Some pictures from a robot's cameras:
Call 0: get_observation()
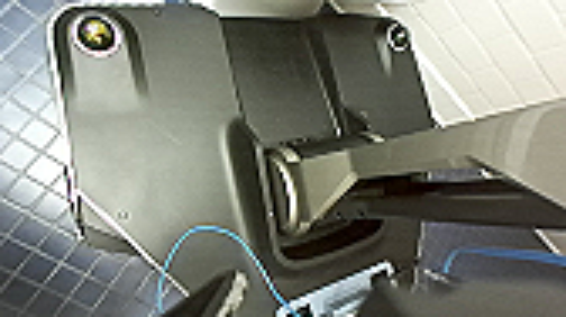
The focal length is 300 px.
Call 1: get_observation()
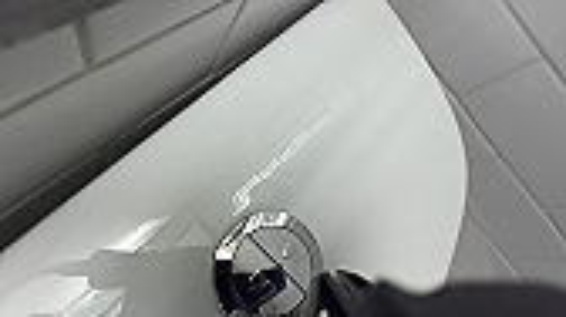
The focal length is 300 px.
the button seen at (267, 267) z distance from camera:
15 centimeters
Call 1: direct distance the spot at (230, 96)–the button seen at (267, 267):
9 centimeters
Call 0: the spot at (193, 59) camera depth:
44 centimeters
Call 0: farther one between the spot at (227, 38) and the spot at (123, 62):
The spot at (227, 38)
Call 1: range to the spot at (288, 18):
21 centimeters
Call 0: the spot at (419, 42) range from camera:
91 centimeters
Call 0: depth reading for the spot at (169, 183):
40 centimeters
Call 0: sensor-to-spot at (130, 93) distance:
40 centimeters
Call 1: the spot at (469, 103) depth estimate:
29 centimeters
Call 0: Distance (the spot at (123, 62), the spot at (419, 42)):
85 centimeters
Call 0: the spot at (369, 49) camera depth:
59 centimeters
